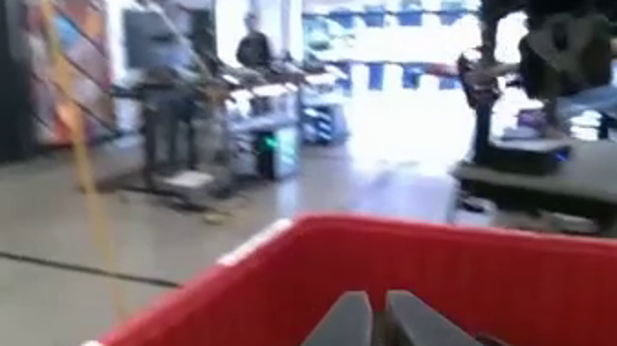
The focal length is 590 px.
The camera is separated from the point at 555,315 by 62 cm.
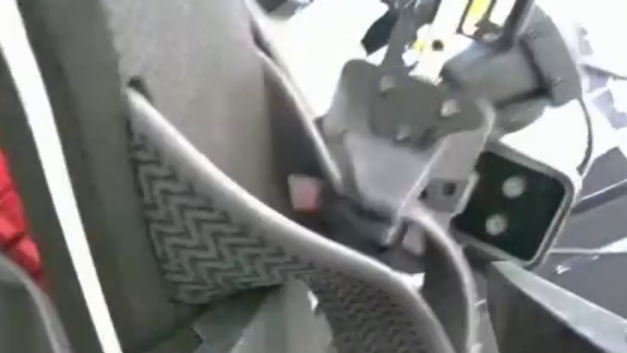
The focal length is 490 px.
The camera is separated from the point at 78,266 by 9 cm.
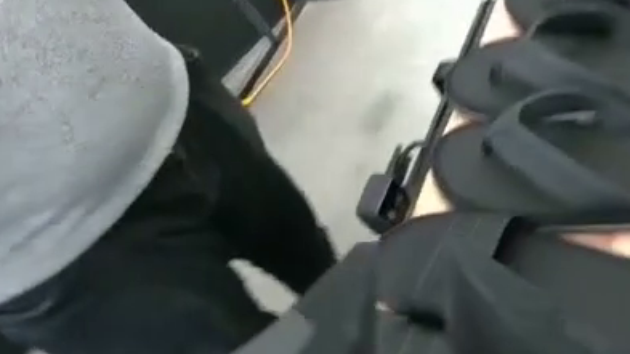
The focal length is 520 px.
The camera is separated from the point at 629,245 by 35 cm.
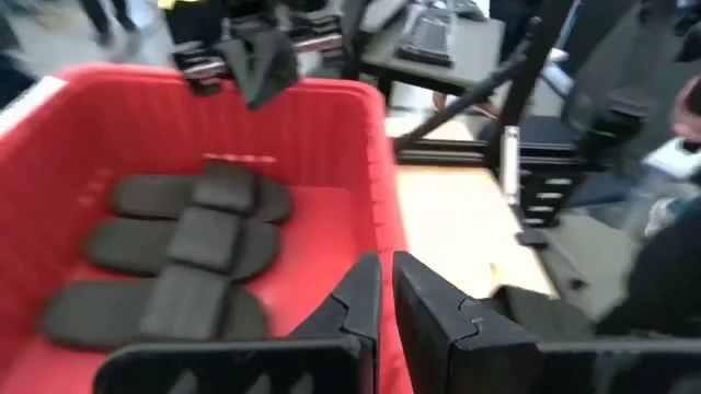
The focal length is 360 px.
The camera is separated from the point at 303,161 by 60 cm.
